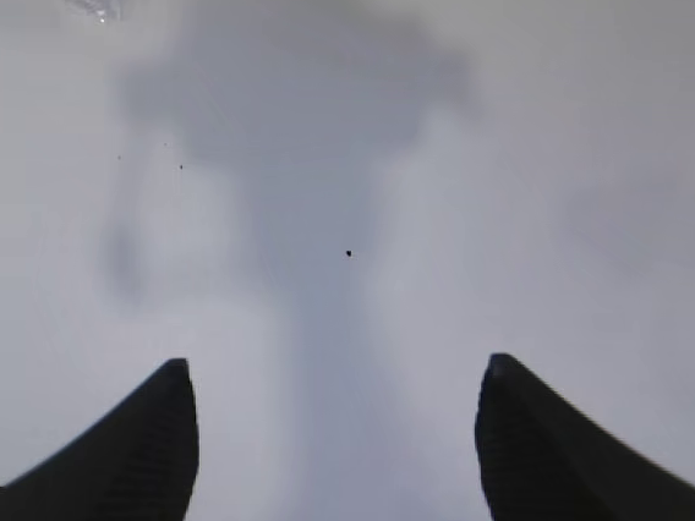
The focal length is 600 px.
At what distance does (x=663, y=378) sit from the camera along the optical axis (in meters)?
0.36

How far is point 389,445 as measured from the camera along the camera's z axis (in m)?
0.33

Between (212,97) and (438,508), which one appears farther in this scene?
(438,508)

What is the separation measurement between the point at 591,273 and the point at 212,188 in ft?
0.70

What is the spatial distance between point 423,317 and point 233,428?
4.57 inches

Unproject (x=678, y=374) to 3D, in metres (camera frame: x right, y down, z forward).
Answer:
(0.197, 0.068, 0.363)

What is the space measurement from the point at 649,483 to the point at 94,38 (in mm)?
280

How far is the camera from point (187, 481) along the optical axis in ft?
0.36

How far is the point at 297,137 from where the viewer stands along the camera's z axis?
0.30 metres

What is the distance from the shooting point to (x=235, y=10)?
0.927 ft

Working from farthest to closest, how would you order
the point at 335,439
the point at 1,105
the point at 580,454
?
1. the point at 335,439
2. the point at 1,105
3. the point at 580,454

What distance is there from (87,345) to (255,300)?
3.26 inches

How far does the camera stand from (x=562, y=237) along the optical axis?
0.34 metres

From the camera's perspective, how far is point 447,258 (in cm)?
32.3

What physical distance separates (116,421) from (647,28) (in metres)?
0.34

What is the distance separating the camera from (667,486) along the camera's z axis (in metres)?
0.07

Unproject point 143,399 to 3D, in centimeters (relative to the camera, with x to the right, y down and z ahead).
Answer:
(-3.3, 2.3, 9.9)

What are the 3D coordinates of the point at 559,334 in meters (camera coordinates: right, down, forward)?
(0.120, 0.042, 0.344)

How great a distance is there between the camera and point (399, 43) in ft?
0.99

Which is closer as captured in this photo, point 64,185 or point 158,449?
point 158,449

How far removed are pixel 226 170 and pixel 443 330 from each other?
0.471 feet

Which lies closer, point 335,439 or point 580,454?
point 580,454

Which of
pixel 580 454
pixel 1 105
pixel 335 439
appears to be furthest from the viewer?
pixel 335 439
